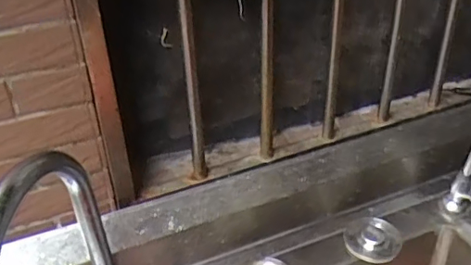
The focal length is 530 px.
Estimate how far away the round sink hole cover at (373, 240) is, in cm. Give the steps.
Endpoints: (343, 240), (402, 240)
True size ~ 9.0 cm
Size in pixels = 402 - 343 = 59 px
Depth = focal length * true size / size in pixels = 530 * 9.0 / 59 = 80.8 cm
